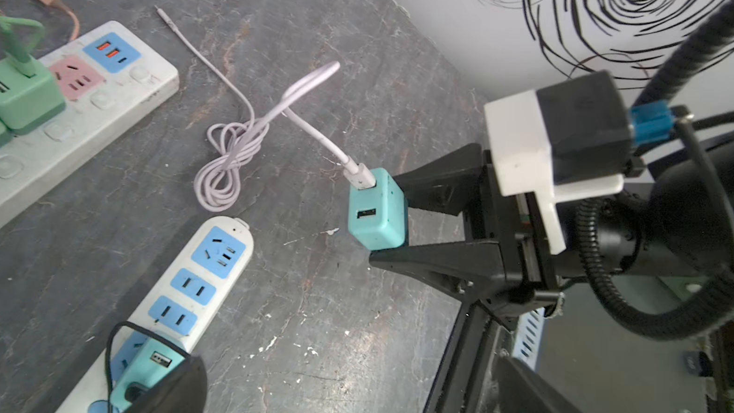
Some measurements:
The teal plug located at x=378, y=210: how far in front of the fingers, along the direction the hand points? 9.8 centimeters.
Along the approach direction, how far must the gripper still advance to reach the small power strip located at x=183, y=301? 12.7 centimeters.
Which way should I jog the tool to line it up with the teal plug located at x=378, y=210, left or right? Right.
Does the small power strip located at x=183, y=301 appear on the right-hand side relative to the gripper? No.
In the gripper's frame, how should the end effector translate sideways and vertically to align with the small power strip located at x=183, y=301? 13.8 centimeters left; 10.2 centimeters down.
